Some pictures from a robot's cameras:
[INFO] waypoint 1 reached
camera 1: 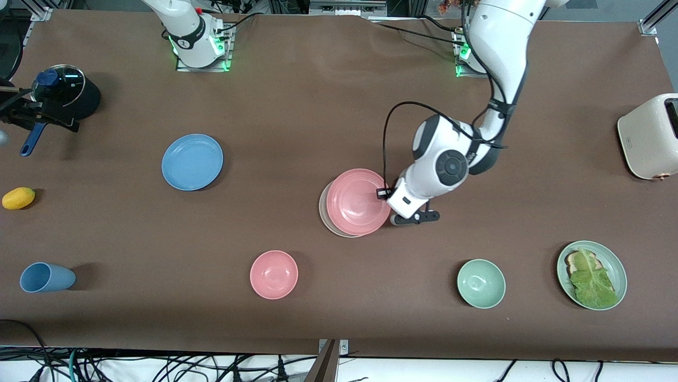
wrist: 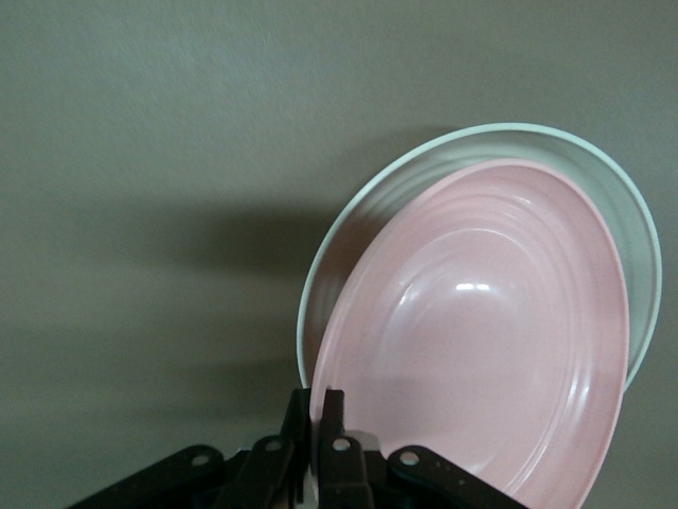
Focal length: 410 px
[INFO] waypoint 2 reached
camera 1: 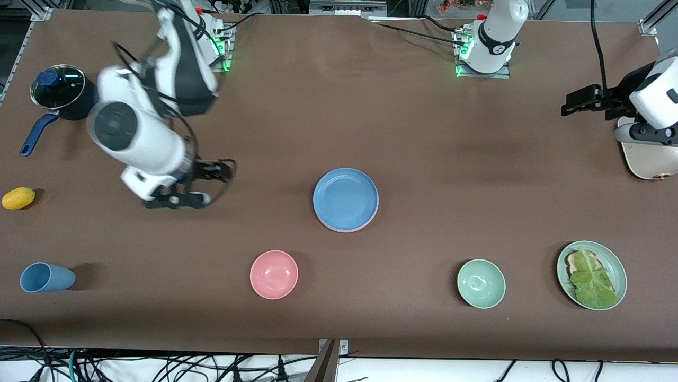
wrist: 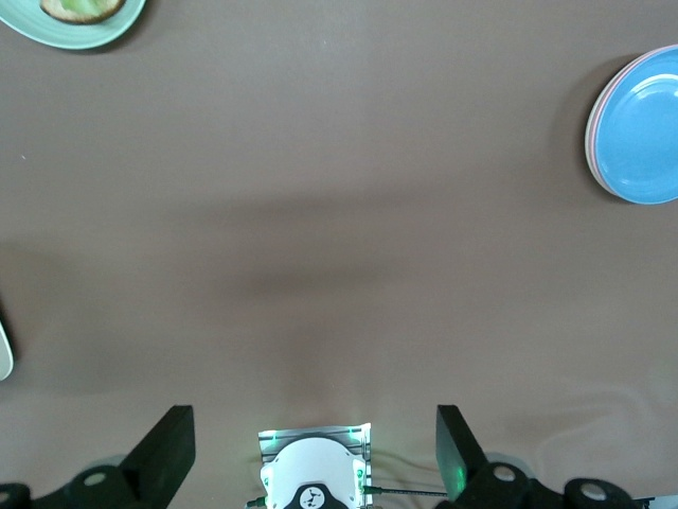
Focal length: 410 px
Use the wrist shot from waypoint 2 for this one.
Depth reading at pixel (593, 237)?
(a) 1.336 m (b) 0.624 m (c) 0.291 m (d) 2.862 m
b

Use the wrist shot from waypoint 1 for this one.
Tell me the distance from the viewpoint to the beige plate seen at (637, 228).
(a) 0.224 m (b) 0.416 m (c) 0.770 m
a

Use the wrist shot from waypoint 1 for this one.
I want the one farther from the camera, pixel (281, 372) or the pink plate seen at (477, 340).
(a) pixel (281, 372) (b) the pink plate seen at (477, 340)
a

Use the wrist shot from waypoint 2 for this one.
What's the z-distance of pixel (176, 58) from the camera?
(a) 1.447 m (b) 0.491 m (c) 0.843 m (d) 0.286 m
b

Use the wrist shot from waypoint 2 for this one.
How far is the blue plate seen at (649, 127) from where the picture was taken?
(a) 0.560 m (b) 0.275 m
a

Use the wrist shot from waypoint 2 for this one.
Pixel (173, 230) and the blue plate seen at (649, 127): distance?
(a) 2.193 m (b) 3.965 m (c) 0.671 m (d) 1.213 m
c

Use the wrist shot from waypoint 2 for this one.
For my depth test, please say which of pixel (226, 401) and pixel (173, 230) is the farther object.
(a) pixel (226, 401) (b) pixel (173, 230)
a

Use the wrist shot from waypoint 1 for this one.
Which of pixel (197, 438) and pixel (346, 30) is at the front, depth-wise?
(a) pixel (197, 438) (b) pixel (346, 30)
b

